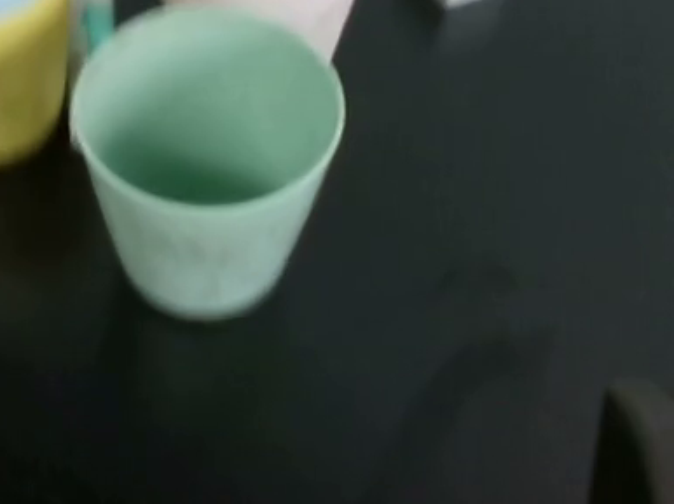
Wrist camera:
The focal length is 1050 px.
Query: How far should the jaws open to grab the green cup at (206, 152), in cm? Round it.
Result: ~8 centimeters
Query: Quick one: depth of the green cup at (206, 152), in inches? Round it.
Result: ~15 inches
